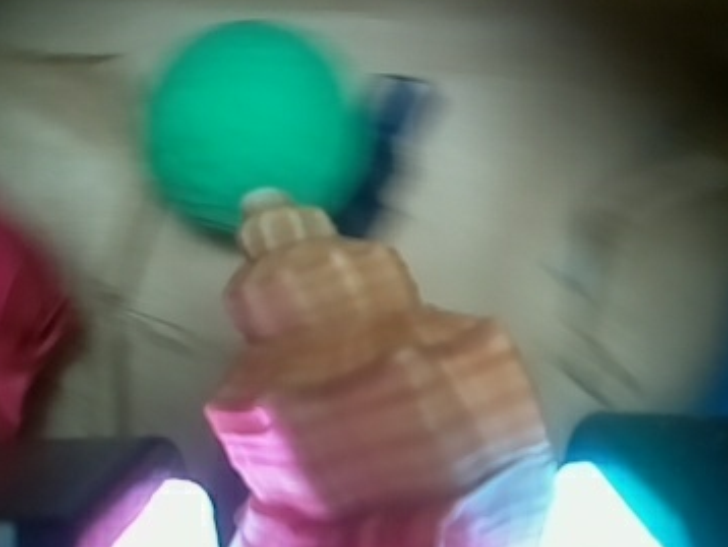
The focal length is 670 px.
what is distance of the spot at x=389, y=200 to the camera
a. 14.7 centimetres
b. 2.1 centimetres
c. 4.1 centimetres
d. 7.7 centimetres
a. 14.7 centimetres
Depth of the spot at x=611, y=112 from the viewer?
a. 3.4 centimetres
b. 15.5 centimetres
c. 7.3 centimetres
b. 15.5 centimetres
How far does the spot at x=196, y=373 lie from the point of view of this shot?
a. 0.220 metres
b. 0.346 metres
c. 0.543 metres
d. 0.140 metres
d. 0.140 metres
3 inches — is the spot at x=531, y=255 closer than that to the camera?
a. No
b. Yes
a. No
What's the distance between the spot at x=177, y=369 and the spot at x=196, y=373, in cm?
0.4 centimetres
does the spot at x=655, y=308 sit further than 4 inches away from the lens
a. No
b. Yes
b. Yes
